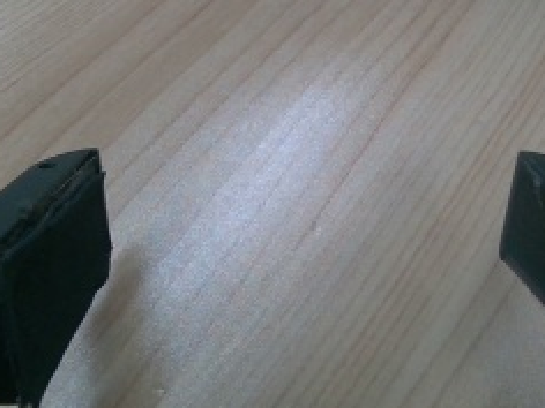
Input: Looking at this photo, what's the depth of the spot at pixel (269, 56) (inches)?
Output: roughly 5.6 inches
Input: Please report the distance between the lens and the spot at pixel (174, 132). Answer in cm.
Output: roughly 13.0 centimetres
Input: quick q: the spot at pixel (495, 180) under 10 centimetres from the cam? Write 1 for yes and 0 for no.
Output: 0
